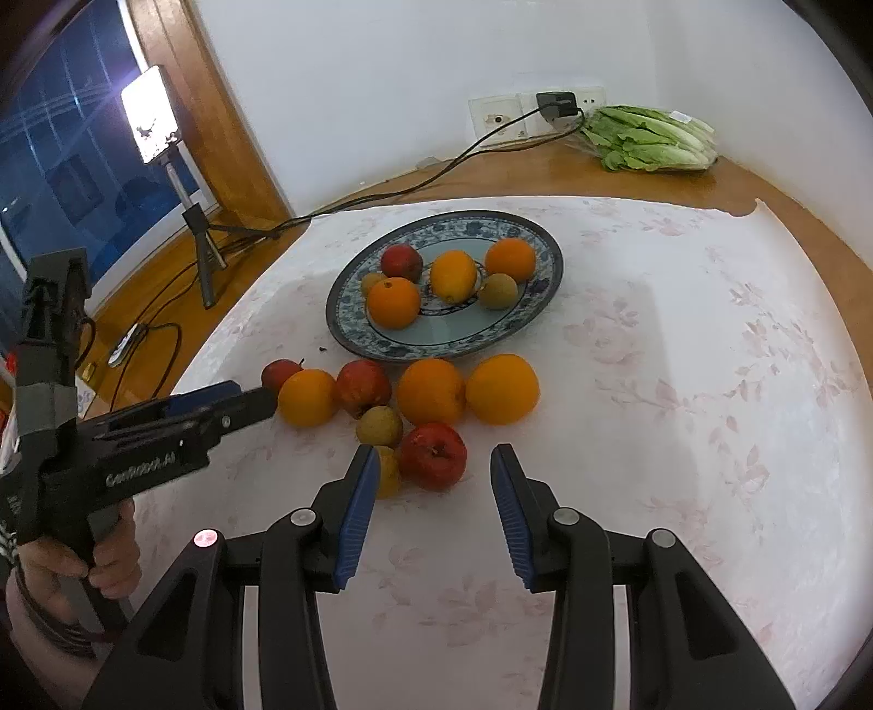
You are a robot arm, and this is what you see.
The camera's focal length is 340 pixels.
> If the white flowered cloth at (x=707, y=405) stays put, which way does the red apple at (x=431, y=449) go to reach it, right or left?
Right.
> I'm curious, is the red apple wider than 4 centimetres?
Nope.
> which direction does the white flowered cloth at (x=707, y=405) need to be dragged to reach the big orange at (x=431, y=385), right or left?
Left.
